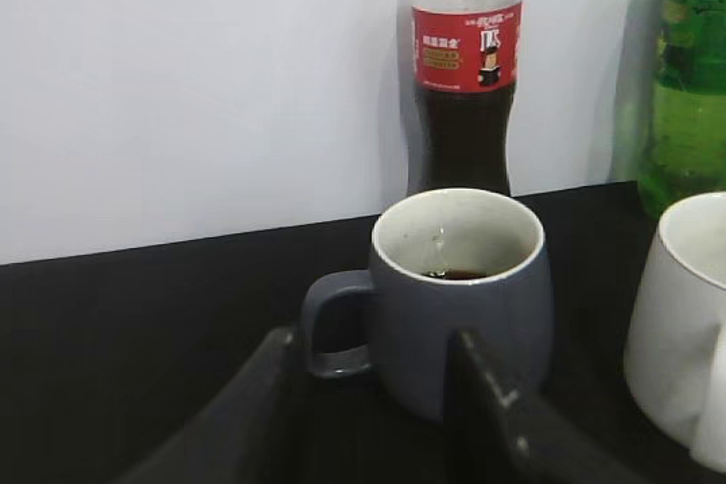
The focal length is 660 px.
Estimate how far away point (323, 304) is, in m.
0.31
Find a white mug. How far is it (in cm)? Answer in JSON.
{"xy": [721, 317], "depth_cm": 26.3}
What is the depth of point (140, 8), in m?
0.40
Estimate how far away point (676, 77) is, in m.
0.41
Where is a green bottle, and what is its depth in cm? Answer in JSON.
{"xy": [714, 47], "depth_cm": 39.2}
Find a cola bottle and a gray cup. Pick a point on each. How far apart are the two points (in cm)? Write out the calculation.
Cola bottle: at (465, 74), depth ~ 38.0 cm
Gray cup: at (458, 294), depth ~ 27.7 cm
Gap in the image plane ~ 11.3 cm
Depth gap = 38.0 - 27.7 = 10.3 cm
Distance = sqrt(gap in the image plane**2 + depth gap**2) = sqrt(11.3**2 + 10.3**2) = 15.3 cm
